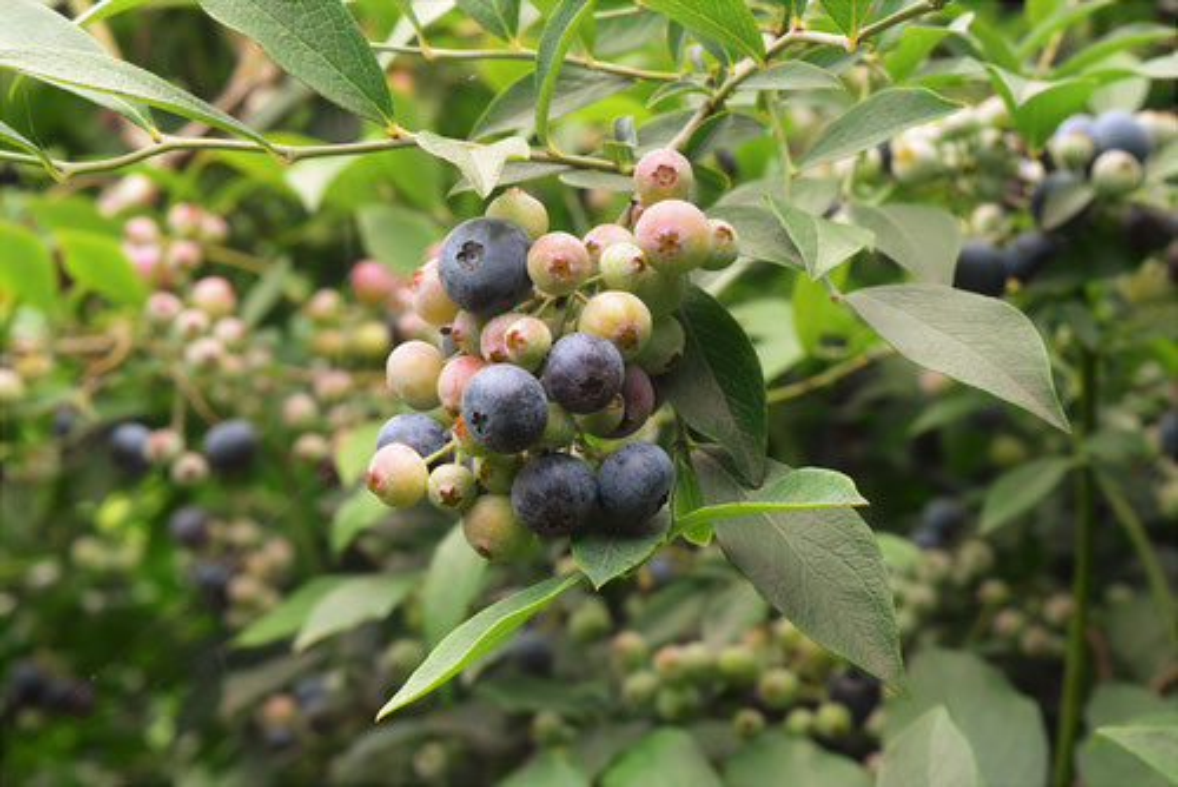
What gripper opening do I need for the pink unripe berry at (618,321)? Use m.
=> 0.011m or so.
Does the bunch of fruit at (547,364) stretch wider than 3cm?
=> Yes
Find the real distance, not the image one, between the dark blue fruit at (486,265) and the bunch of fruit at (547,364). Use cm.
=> Straight line: 1.9cm.
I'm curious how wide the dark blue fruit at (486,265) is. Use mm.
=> Around 15mm across.
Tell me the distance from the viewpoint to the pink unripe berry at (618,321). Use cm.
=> The camera is 25.8cm from the pink unripe berry at (618,321).
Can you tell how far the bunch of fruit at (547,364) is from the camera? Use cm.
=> It's about 25.9cm away.
